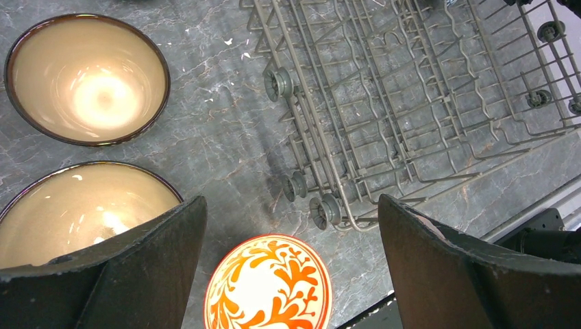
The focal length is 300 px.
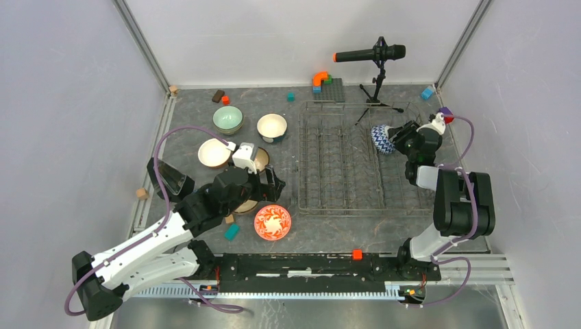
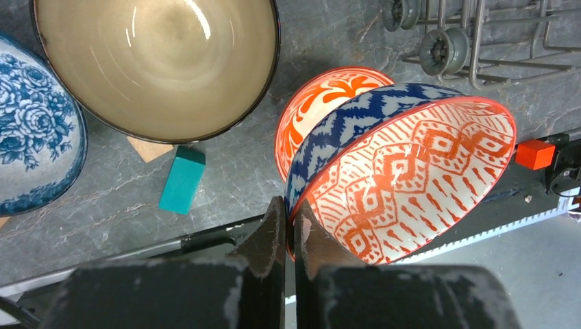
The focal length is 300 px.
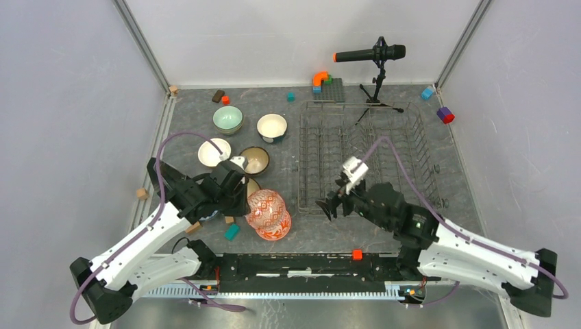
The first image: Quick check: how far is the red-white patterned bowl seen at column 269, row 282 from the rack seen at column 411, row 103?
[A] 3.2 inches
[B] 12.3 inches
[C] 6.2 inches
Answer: B
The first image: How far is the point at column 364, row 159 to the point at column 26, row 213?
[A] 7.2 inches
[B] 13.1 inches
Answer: B
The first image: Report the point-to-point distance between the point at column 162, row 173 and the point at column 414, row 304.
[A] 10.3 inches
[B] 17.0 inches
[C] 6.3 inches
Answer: A
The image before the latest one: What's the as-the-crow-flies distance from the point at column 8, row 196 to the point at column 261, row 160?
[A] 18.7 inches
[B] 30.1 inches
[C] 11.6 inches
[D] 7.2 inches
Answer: D
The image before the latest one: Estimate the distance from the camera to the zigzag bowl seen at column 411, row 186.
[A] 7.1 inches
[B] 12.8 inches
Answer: A
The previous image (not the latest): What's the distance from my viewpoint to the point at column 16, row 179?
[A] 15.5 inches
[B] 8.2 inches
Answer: B
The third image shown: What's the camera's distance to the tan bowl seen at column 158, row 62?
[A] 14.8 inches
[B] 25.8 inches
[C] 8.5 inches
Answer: C
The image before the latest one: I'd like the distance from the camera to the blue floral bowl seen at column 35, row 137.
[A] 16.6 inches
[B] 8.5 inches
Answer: B
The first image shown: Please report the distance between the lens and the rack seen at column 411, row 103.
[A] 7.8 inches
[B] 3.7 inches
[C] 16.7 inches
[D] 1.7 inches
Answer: C
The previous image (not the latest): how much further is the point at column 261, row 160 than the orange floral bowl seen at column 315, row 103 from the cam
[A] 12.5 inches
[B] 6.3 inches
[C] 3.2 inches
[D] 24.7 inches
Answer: C
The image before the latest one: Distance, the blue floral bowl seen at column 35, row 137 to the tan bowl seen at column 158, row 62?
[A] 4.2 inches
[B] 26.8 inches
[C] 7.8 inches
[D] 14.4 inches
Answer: A
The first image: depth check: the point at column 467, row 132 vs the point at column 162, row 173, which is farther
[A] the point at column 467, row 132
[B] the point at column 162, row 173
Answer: A
